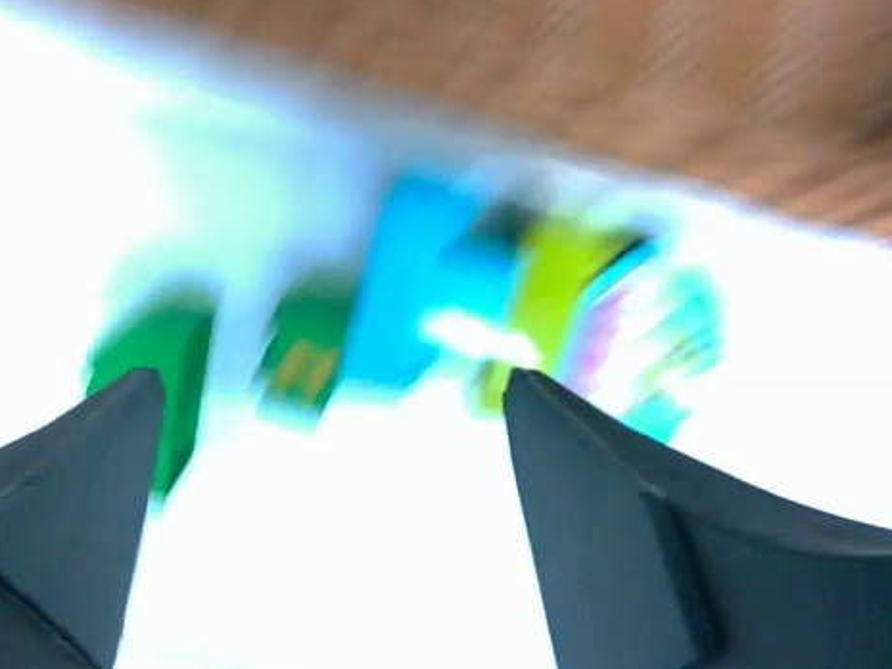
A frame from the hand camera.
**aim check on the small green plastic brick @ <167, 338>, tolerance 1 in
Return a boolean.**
false

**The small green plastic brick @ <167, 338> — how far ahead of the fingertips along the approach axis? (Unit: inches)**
2.0 in

